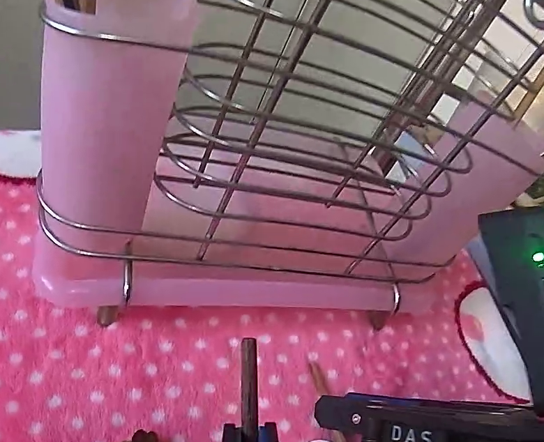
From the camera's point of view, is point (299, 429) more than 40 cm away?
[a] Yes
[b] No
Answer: b
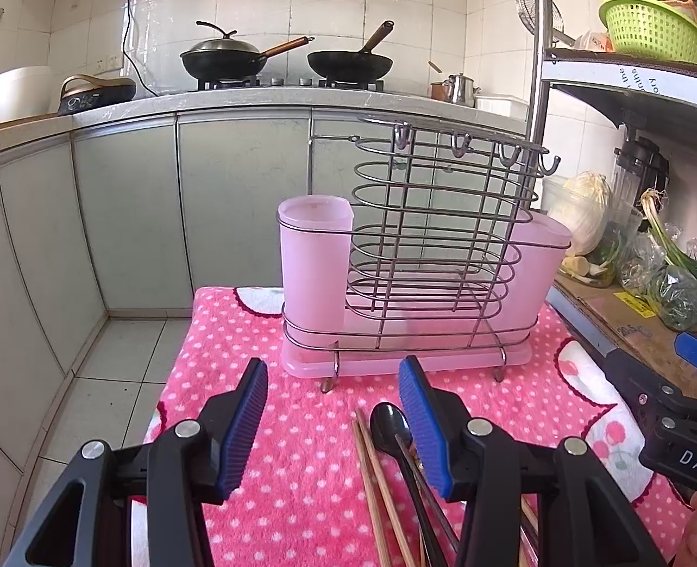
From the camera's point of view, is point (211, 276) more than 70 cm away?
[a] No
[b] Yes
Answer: b
